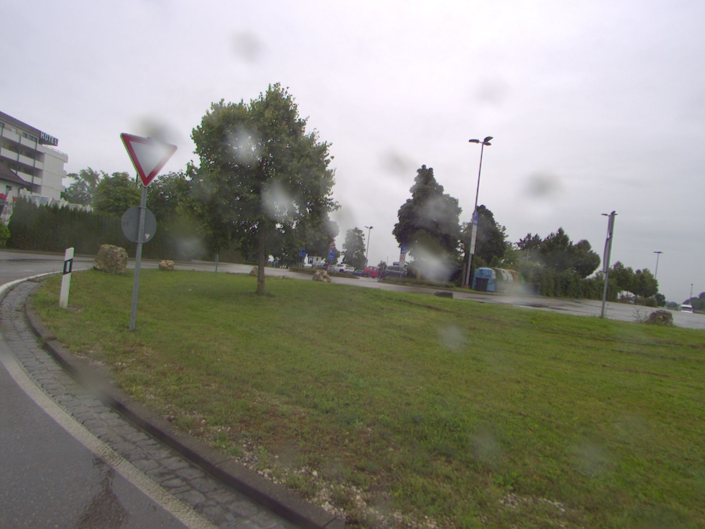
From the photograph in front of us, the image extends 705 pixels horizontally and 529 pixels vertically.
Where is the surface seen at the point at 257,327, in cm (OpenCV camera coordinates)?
(-182, 117, 833)

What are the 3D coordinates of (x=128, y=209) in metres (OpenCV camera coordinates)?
(-18.31, -4.36, 35.85)

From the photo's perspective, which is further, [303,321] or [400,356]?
[303,321]

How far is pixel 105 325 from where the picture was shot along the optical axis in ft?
23.2

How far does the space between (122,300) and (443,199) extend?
21450 mm

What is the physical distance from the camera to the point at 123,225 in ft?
108

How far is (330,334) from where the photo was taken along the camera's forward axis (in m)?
8.25

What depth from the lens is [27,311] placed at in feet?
24.0

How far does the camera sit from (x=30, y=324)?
7017 mm

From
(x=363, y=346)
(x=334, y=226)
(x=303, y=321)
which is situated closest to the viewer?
(x=363, y=346)

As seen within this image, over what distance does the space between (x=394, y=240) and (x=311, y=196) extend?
19.3 metres

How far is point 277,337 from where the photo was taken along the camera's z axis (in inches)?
302

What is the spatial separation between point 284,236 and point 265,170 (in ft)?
6.20

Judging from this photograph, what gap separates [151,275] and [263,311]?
802cm

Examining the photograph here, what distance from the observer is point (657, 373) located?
715 cm

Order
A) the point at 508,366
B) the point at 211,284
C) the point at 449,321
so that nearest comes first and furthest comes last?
1. the point at 508,366
2. the point at 449,321
3. the point at 211,284

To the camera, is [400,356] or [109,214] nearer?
[400,356]

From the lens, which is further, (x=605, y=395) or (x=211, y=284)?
(x=211, y=284)

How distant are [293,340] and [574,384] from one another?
175 inches

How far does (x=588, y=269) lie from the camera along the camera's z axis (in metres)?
47.0

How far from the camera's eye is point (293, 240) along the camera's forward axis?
1151cm

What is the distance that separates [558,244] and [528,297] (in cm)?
1458

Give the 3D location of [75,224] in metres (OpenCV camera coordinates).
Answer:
(-18.40, -2.54, 29.06)
